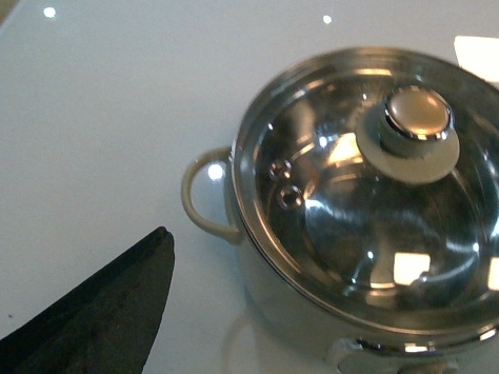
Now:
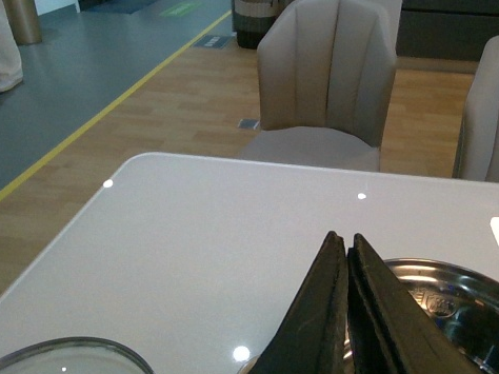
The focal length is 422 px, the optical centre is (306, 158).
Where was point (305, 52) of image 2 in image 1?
out of view
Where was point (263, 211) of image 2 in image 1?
[213, 20]
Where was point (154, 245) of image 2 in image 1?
[94, 61]
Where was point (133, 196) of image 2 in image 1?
[62, 8]
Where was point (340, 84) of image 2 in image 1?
out of view
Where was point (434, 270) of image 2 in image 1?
[392, 61]
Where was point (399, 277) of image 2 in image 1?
[353, 71]
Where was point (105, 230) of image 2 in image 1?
[36, 46]
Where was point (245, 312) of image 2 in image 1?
[200, 121]
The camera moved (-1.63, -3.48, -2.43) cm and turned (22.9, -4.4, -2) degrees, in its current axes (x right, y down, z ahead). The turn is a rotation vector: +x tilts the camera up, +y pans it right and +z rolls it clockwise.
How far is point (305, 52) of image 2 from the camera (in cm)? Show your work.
Same point in image 1: out of view, so can't triangulate
Depth ≈ 145.8 cm
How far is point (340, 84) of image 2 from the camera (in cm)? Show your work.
Same point in image 1: out of view, so can't triangulate
Depth ≈ 148.7 cm
